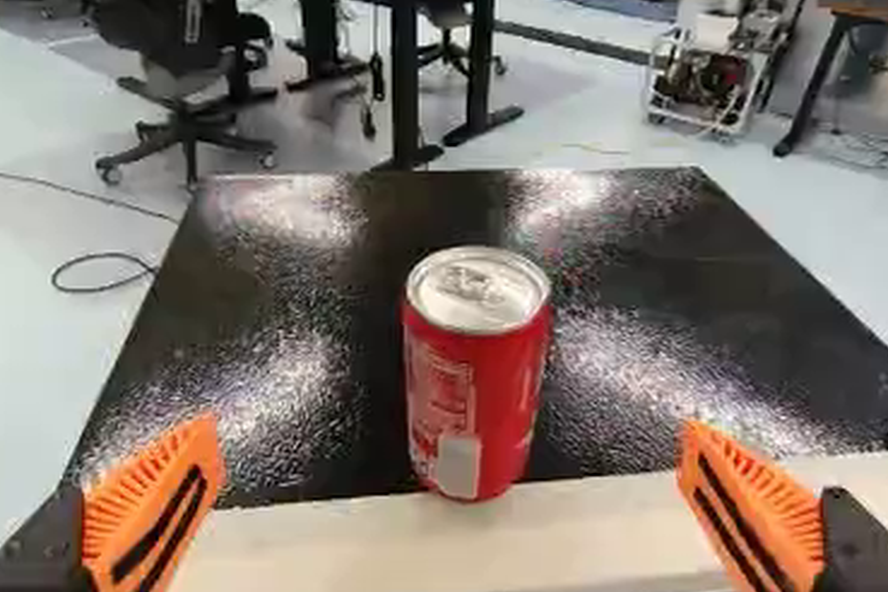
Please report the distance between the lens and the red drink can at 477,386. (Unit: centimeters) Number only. 21.6
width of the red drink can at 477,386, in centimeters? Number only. 5.4
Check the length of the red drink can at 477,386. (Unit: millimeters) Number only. 113
